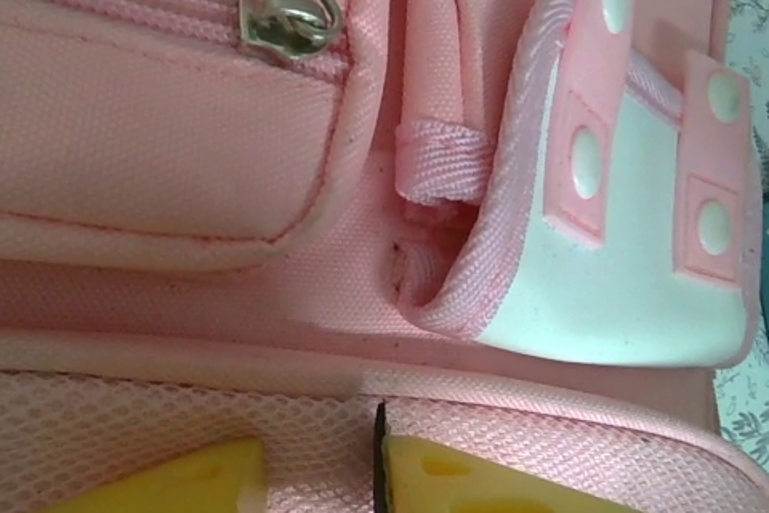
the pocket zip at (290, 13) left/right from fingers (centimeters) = 0.5 left
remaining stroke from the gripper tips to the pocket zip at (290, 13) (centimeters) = 3.0
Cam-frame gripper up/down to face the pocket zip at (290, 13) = up
